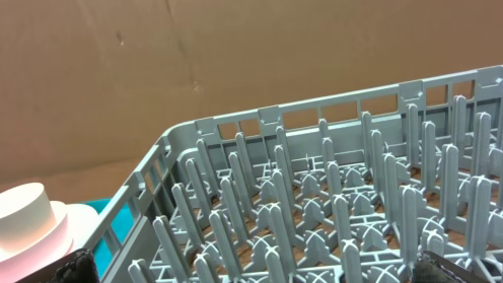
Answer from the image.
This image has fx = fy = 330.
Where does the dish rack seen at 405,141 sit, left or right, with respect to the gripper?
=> right
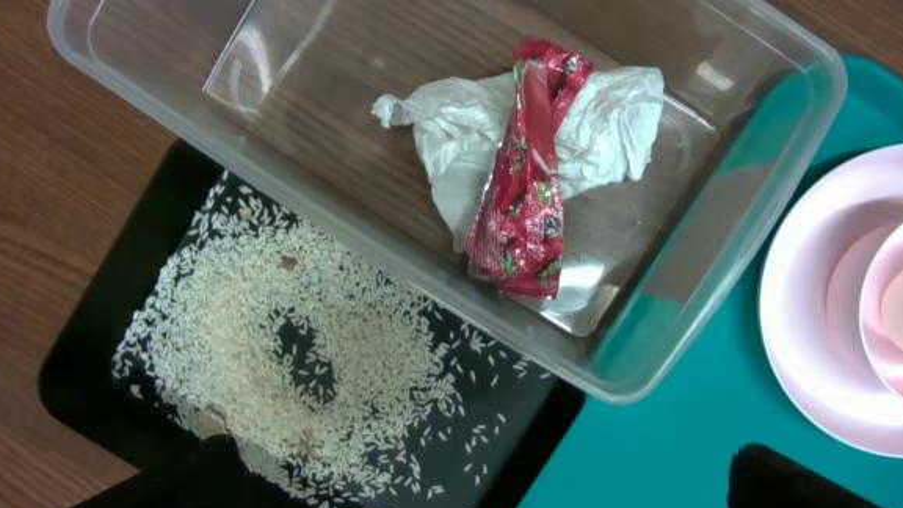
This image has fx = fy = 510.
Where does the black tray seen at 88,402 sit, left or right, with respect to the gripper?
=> left
